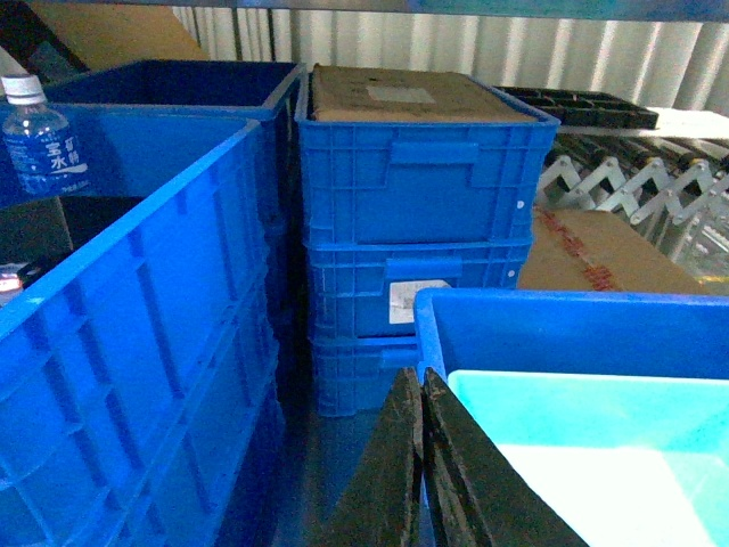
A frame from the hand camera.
Question: Estimate the distance from the camera to the box at column 592, row 457.
Answer: 49.4 cm.

Question: What depth does the camera see the spot at column 501, row 481 at?
Answer: 6.9 cm.

Question: Say which is nearer to the lens: the spot at column 527, row 527 or the spot at column 47, row 378.
Answer: The spot at column 527, row 527.

